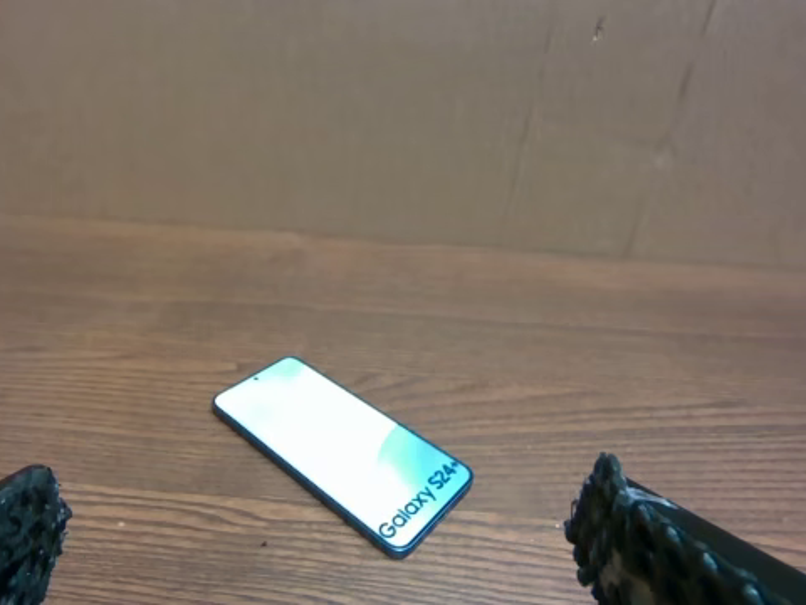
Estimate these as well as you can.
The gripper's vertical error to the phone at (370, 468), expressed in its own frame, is 15.1 centimeters down.
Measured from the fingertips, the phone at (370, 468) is 22.8 centimeters away.
